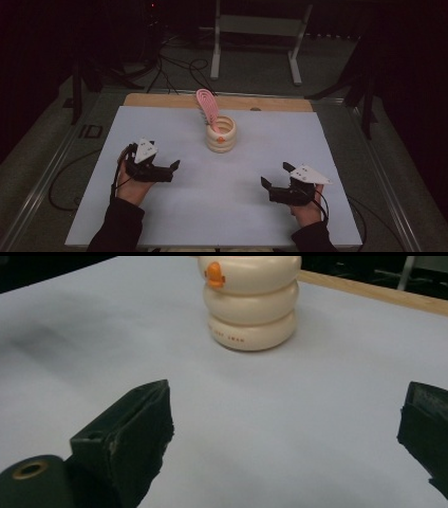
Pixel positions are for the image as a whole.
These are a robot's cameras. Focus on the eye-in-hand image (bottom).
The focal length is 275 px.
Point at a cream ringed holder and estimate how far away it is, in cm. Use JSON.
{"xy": [250, 289], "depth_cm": 24.7}
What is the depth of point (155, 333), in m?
0.333
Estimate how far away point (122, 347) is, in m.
0.312
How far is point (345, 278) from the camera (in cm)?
189.4
